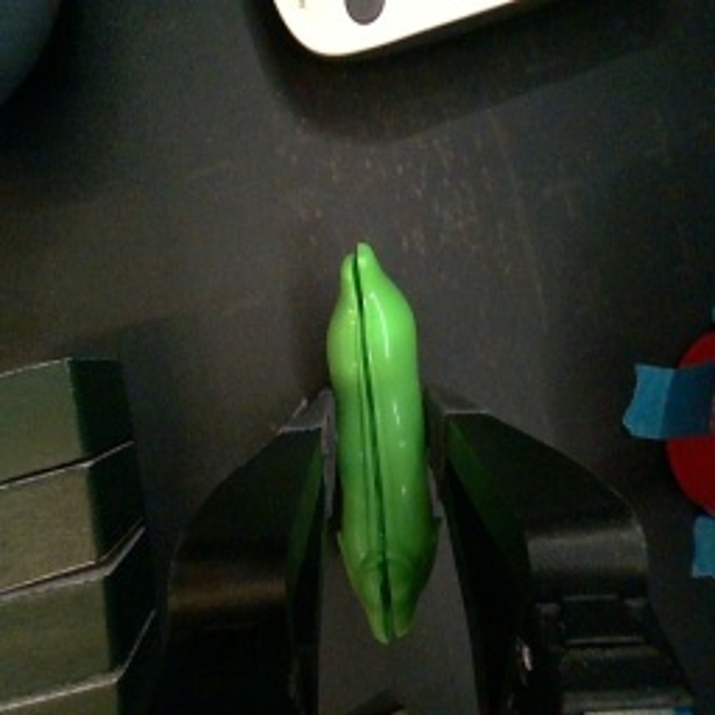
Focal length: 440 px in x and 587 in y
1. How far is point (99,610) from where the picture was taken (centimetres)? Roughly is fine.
Around 12 centimetres.
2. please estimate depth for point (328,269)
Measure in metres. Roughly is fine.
Around 0.16 metres.
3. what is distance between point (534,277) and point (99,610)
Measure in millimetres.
Around 172 millimetres.
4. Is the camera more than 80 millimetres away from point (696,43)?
Yes.
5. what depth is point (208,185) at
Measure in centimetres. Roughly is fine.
Around 16 centimetres.
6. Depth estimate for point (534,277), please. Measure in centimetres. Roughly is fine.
Around 18 centimetres.
